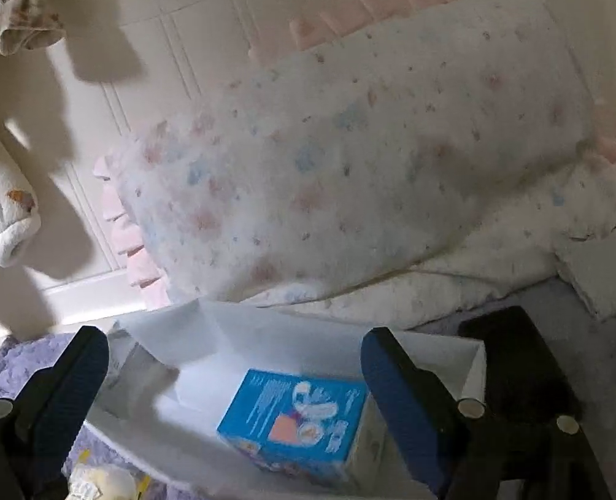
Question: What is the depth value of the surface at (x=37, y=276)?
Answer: Approximately 52.1 centimetres

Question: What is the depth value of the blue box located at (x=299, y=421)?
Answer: Approximately 23.4 centimetres

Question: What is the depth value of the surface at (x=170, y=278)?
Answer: Approximately 39.7 centimetres

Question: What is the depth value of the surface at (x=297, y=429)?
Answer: Approximately 23.0 centimetres

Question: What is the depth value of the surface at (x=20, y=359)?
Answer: Approximately 48.9 centimetres

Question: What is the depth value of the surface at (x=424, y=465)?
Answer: Approximately 7.2 centimetres

